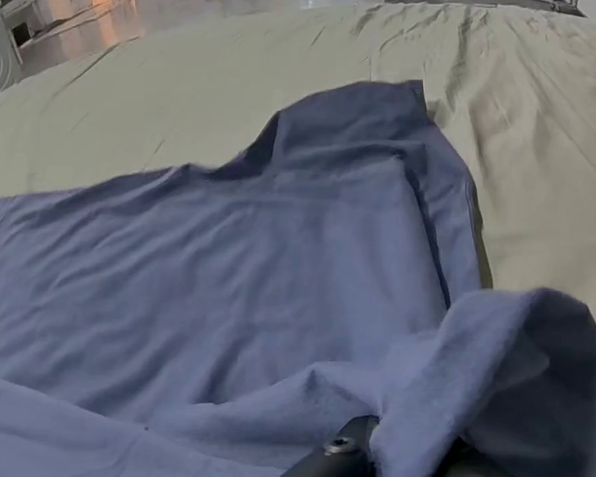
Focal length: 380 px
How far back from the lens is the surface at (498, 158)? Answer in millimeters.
In this image, the depth of the surface at (498, 158) is roughly 326 millimetres.
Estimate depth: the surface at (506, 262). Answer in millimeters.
The distance between the lens and the surface at (506, 262) is 247 millimetres.
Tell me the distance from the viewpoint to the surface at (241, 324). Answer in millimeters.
In camera coordinates, the surface at (241, 324) has a depth of 259 millimetres.
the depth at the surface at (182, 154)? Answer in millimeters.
The distance between the lens and the surface at (182, 154) is 421 millimetres.
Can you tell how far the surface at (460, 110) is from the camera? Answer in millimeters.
Along the camera's viewing axis, the surface at (460, 110) is 393 millimetres out.
